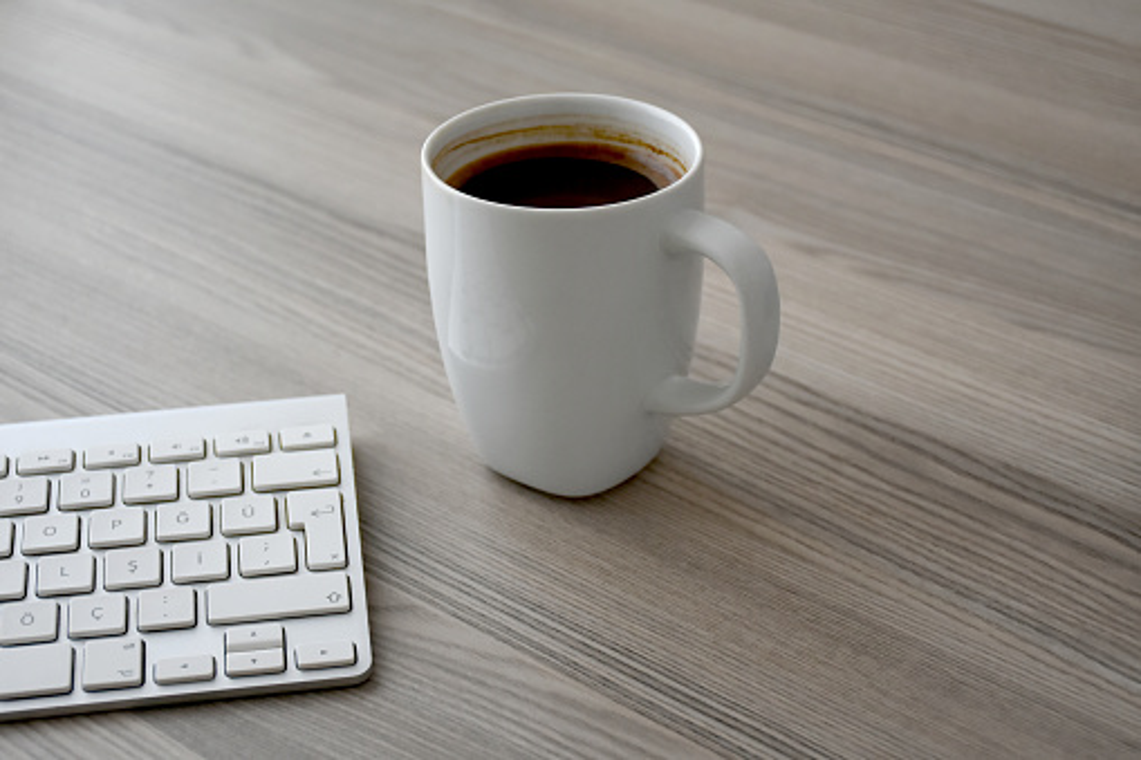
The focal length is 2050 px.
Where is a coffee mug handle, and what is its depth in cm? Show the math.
Pixel: (752, 308)
Edges: (718, 409), (731, 225)
Size in pixels = sqrt((731 - 718)^2 + (409 - 225)^2) = 184 px
Real size ≈ 5.4 cm
Depth = focal length * real size / size in pixels = 2050 * 5.4 / 184 = 60.2 cm
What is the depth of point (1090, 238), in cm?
77.3
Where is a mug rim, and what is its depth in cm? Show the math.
Pixel: (568, 106)
Edges: (424, 144), (702, 146)
Size in pixels = sqrt((702 - 424)^2 + (146 - 144)^2) = 278 px
Real size ≈ 8.5 cm
Depth = focal length * real size / size in pixels = 2050 * 8.5 / 278 = 62.7 cm
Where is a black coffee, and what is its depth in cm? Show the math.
Pixel: (559, 175)
Edges: (449, 180), (664, 175)
Size in pixels = sqrt((664 - 449)^2 + (180 - 175)^2) = 215 px
Real size ≈ 6.7 cm
Depth = focal length * real size / size in pixels = 2050 * 6.7 / 215 = 63.9 cm
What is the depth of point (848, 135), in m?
0.846
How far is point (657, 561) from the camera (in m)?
0.632
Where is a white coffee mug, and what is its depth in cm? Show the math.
Pixel: (583, 297)
Edges: (548, 95), (610, 485)
Size in pixels = sqrt((610 - 548)^2 + (485 - 95)^2) = 395 px
Real size ≈ 12.0 cm
Depth = focal length * real size / size in pixels = 2050 * 12.0 / 395 = 62.3 cm
